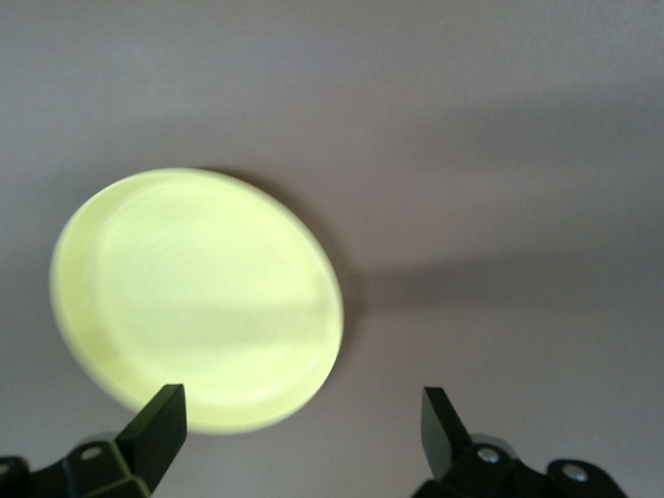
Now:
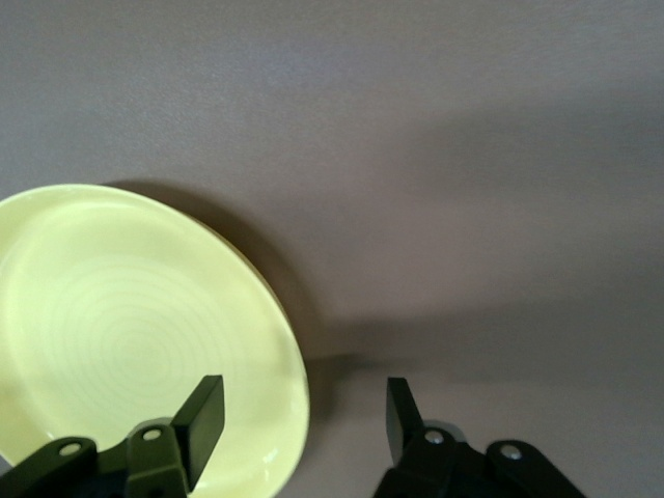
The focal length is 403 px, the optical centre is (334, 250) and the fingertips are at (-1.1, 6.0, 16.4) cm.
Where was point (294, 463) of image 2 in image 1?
[328, 373]
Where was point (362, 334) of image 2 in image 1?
[383, 277]
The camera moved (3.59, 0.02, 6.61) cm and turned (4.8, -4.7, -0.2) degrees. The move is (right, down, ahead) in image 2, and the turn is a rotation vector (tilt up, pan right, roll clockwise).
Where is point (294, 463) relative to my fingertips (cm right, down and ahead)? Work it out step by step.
Same point in image 1: (328, 373)
Lens distortion: small
Corrected for the turn = (328, 373) rotated by (-4.8, 4.7, 0.2) degrees = (361, 411)
Disparity in x = 361 - 294 = 67 px
Pixels from centre = 361 - 334 = 27 px
Depth = (focal length * move right - pixels from centre * move ahead) / disparity = (403 * 3.59 - 27 * 6.61) / 67 = (1446.77 - 178.47) / 67 = 1268.3 / 67 = 18.9 cm
Right of the camera = (x - centre x) * depth / focal length = (294 - 334) * 18.9 / 403 = -1.9 cm
Down from the camera = (y - centre y) * depth / focal length = (463 - 250) * 18.9 / 403 = 10.0 cm
Offset = (right, down, depth) - fingertips = (-1.9, 10.0, 18.9) - (-1.1, 6.0, 16.4) = (-0.8, 4.0, 2.5) cm
If I closed now, would that point be between the fingertips? no
